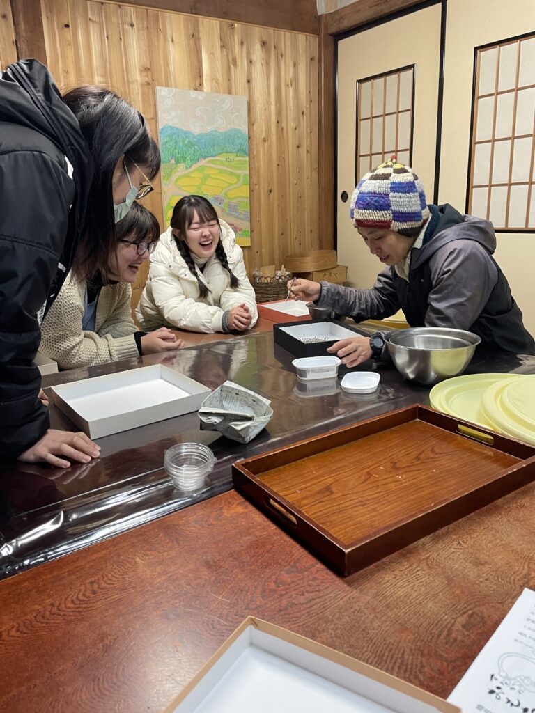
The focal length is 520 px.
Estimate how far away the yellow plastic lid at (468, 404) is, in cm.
121.5
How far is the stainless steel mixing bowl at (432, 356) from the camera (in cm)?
130.3
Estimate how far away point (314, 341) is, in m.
1.788
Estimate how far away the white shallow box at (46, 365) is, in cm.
159.8
